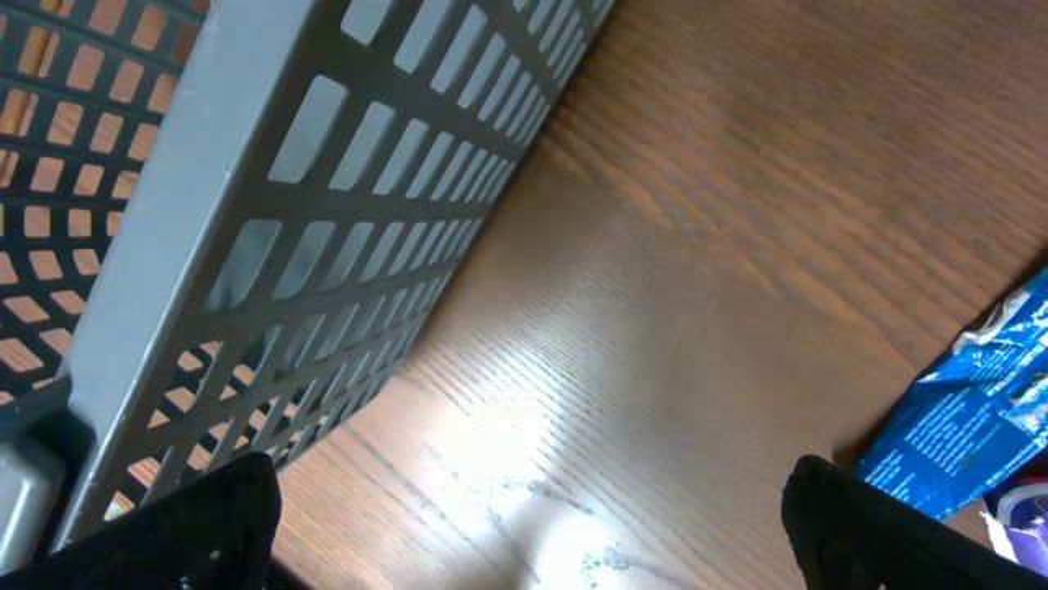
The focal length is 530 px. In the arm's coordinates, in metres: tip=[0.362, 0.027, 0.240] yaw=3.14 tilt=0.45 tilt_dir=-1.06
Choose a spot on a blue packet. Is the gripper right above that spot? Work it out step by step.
Blue packet: at (966, 428)
Going straight down, the gripper lands at: (616, 322)
Error right in the picture ≈ 0.183 m
Error up in the picture ≈ -0.047 m
Picture right, in the arm's axes = (cos(yaw), sin(yaw)) = (cos(3.14), sin(3.14)) = (-1.000, 0.002)
Picture up, in the arm's axes = (-sin(yaw), cos(yaw)) = (-0.002, -1.000)
Move = error right · picture right + error up · picture up = 0.183 · (-1.000, 0.002) + (-0.047) · (-0.002, -1.000) = (-0.183, 0.047) m
Target = tip + move = (0.362, 0.027) + (-0.183, 0.047) = (0.179, 0.074) m
Distance to move = √((-0.183)² + 0.047²) = 0.189 m
Lined up (within 0.02 m)? 0.189 ≥ 0.02, so no
